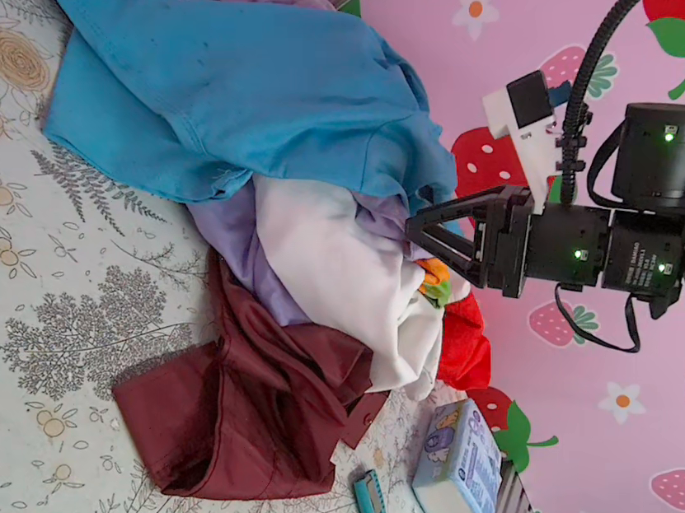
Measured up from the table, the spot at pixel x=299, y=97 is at 13 centimetres.
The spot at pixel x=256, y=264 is 4 centimetres above the table.
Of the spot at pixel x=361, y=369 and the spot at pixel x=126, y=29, the spot at pixel x=126, y=29 is lower.
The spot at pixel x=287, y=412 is 3 centimetres above the table.
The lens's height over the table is 33 centimetres.
